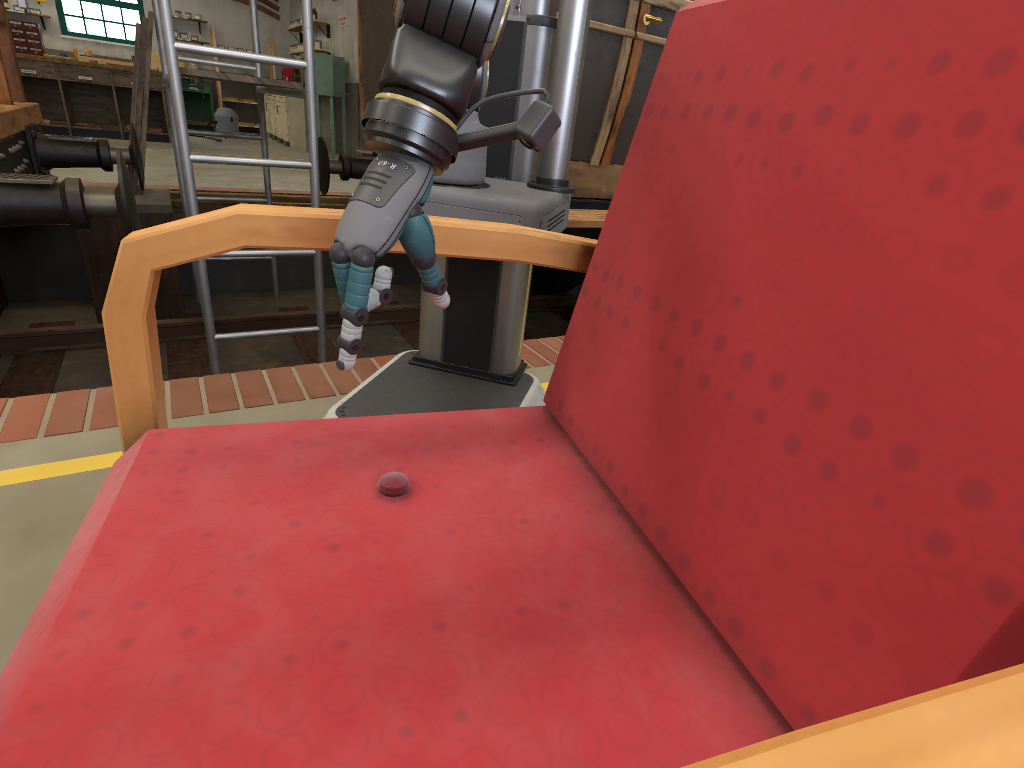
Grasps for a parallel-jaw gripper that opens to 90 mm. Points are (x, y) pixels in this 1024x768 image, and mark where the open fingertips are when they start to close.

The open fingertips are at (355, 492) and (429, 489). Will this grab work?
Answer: Yes

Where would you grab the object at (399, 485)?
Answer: [[351, 488], [433, 488]]

